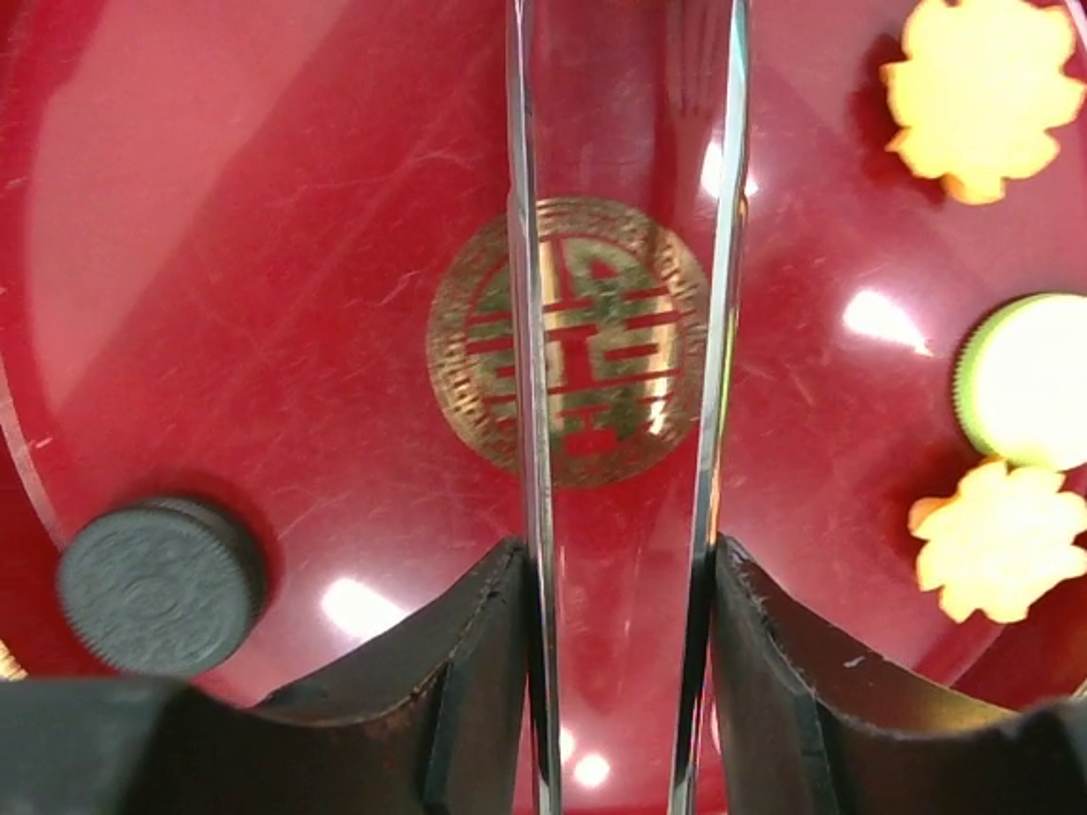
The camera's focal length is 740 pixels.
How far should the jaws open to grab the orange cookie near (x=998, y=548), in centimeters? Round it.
4 cm

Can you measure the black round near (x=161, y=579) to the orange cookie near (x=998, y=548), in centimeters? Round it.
20 cm

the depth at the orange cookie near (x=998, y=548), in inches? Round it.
7 in

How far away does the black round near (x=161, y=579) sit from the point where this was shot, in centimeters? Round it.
17 cm

